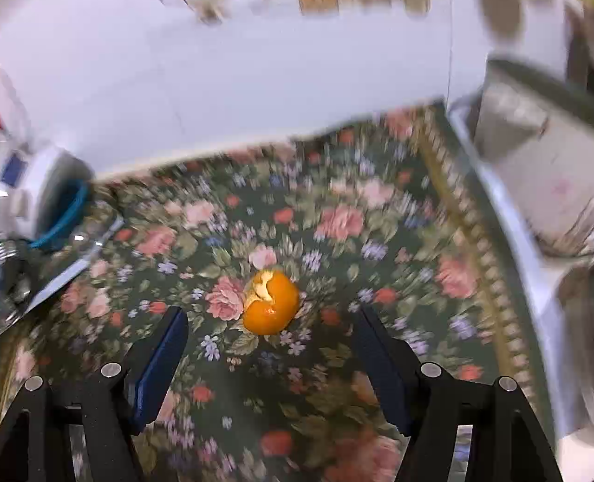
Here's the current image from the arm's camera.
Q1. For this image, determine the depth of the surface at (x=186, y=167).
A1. 448 mm.

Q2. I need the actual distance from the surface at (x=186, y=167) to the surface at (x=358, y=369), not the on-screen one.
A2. 403 mm.

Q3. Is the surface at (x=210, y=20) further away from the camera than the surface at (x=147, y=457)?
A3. Yes.

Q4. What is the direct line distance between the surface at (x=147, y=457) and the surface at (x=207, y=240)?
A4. 278 mm.

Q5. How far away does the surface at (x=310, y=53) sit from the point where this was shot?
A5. 330 mm.

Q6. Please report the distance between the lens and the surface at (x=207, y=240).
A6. 365 mm.

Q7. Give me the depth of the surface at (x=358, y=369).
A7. 239 mm.

